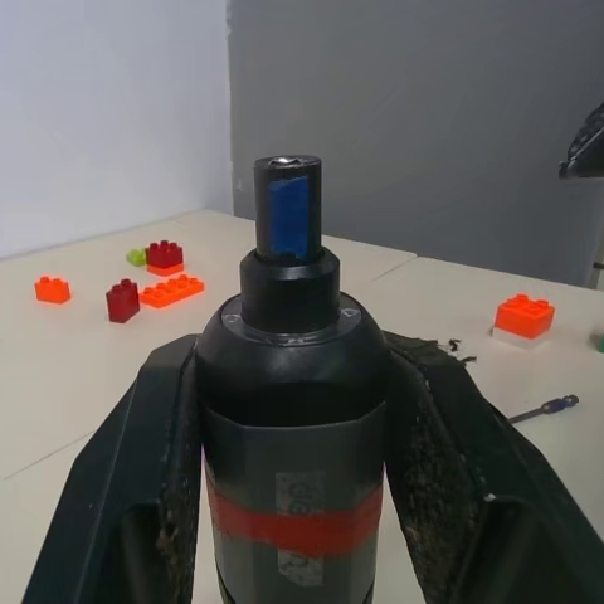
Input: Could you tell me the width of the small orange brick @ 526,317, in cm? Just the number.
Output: 3.2
